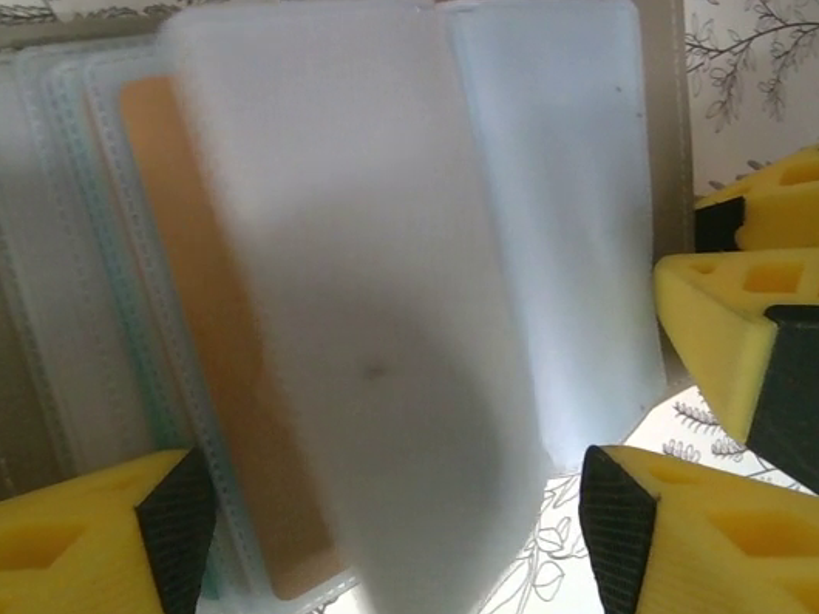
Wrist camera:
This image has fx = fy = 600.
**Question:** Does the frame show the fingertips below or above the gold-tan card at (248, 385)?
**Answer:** below

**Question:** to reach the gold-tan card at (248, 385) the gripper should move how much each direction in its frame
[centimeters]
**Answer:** left 2.3 centimeters, then up 1.2 centimeters, then forward 0.6 centimeters

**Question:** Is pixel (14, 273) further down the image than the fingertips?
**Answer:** no

